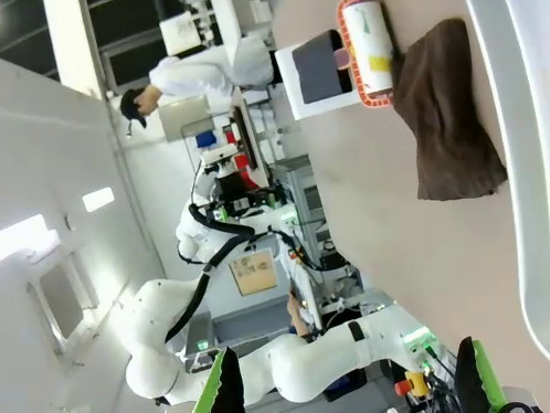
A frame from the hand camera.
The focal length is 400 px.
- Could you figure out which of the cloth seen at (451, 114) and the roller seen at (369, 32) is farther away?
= roller
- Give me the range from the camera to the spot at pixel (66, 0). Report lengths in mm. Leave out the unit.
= 4492
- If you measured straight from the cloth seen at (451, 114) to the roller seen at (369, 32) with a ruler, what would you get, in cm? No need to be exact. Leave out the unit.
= 14
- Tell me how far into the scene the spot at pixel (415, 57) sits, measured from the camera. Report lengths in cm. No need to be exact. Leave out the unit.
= 35
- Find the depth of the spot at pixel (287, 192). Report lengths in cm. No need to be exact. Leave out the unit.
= 244
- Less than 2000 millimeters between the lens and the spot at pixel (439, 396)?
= yes
